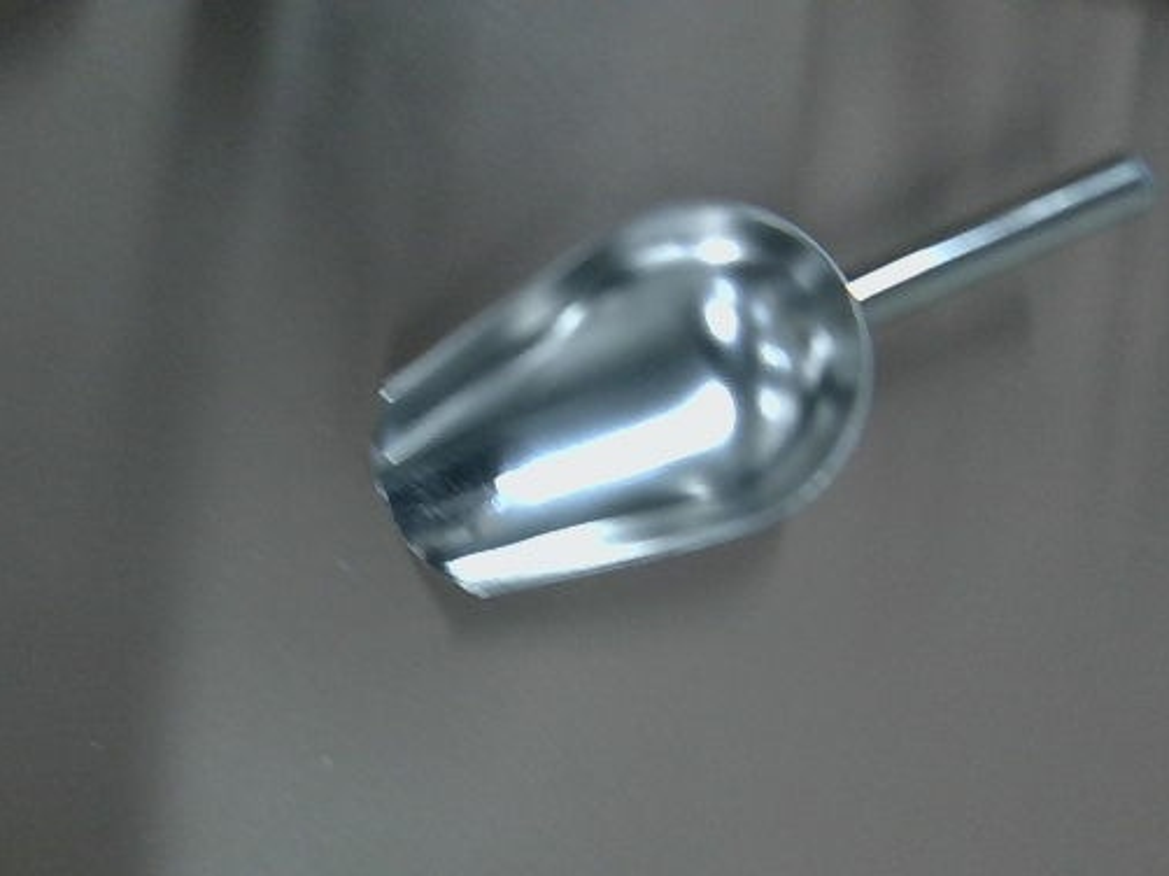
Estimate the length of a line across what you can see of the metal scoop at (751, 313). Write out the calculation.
True size ≈ 9.0 cm
Edges: (688, 203), (840, 467)
Size in the image = √((840 - 688)² + (467 - 203)²) = 305 px
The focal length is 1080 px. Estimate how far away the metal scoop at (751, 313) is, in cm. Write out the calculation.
Depth = focal length · true size / size in the image = 1080 · 9.0 / 305 = 31.9 cm
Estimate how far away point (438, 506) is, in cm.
33.0
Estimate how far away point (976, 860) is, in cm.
37.2
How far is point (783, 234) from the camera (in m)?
0.314
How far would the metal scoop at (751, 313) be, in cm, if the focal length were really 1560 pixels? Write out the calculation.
Depth = focal length · true size / size in the image = 1560 · 9.0 / 305 = 46.0 cm
